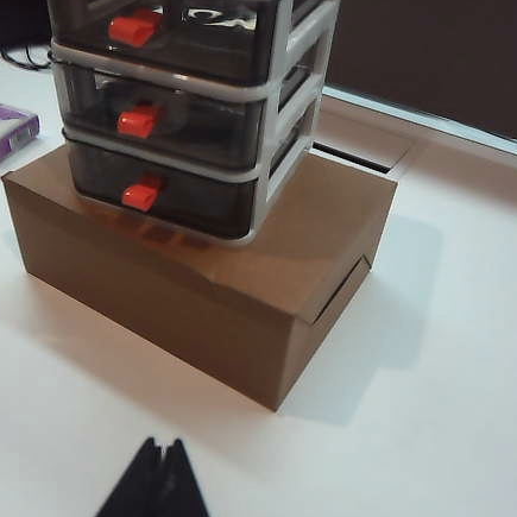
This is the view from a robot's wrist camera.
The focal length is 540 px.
Moving straight along its axis, the tool tip reaches the level of the bottom drawer near [197, 202] after 231 mm.
From the fingertips, the distance to the brown cardboard box near [245, 313] comes to 223 mm.
